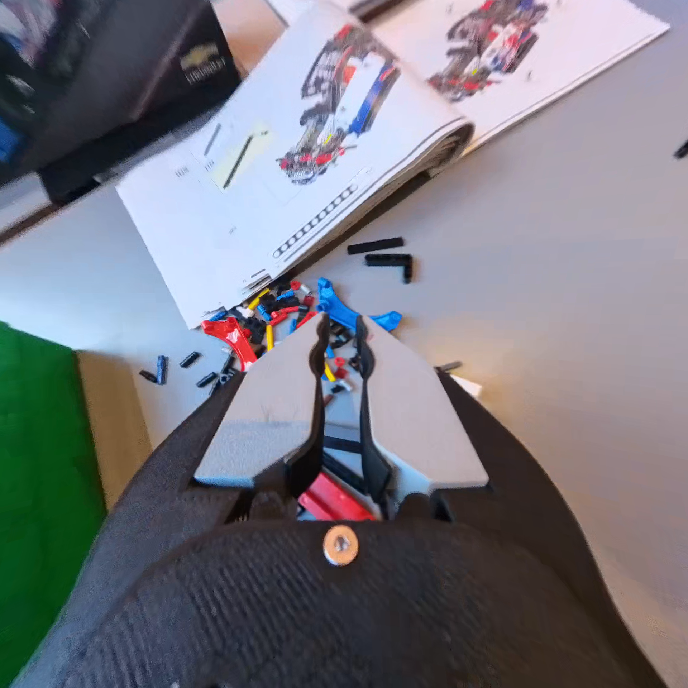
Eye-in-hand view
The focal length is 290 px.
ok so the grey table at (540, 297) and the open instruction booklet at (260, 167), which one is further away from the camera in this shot The open instruction booklet is deeper.
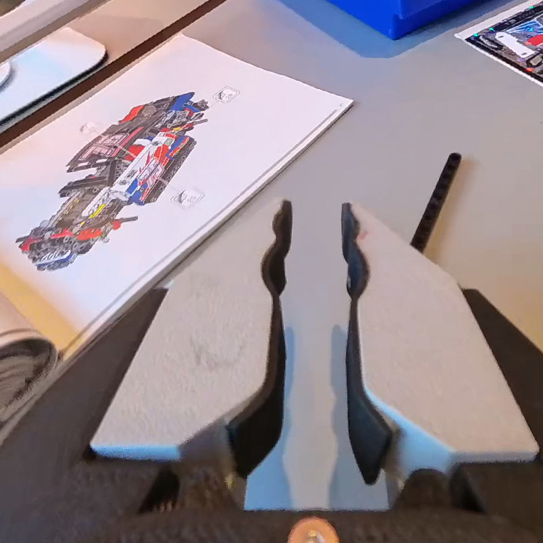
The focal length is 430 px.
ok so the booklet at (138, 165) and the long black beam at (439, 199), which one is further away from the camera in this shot The booklet is deeper.
